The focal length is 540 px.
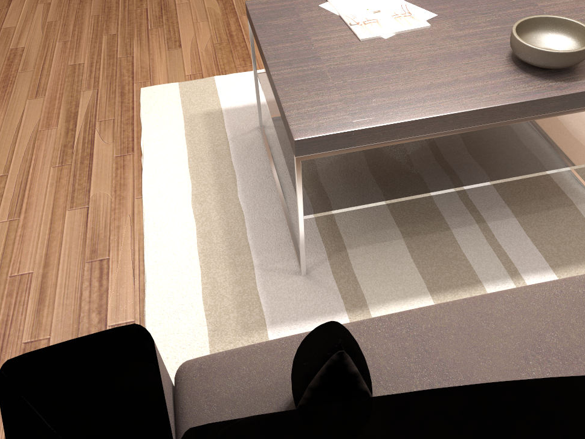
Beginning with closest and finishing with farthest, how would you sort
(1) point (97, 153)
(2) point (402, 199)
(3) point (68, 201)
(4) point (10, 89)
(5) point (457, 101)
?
(5) point (457, 101)
(2) point (402, 199)
(3) point (68, 201)
(1) point (97, 153)
(4) point (10, 89)

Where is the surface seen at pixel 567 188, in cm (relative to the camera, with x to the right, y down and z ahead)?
(101, -11, 197)

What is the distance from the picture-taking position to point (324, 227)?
1900mm

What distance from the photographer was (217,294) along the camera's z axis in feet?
5.61

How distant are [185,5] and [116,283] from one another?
2115 millimetres

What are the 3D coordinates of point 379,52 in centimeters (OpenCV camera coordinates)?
(26, -51, 164)

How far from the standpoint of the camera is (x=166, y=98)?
2.53 meters

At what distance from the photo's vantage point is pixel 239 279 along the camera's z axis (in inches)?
69.0

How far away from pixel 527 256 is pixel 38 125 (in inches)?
83.5

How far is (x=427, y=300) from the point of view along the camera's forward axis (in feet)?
5.45

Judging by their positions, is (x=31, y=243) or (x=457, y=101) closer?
(x=457, y=101)

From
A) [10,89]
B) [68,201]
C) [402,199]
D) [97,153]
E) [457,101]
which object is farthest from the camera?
[10,89]

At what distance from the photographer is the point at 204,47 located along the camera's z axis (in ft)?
9.44

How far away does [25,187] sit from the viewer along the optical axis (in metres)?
2.14

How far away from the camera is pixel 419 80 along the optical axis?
4.98 ft

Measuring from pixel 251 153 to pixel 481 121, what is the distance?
103cm

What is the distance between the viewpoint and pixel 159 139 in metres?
2.30

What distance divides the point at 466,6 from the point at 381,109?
2.24 feet

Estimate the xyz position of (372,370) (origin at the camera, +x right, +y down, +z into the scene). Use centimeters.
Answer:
(13, 26, 90)

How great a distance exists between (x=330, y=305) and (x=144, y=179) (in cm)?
95

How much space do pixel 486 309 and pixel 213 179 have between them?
4.42 ft

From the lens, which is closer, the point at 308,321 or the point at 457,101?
the point at 457,101
